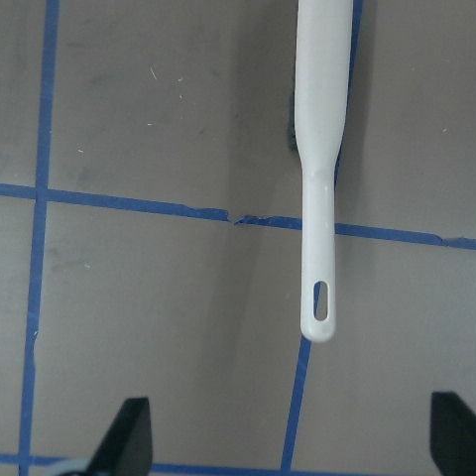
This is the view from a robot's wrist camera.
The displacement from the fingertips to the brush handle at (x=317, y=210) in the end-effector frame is three centimetres right, six centimetres up and seventeen centimetres forward.
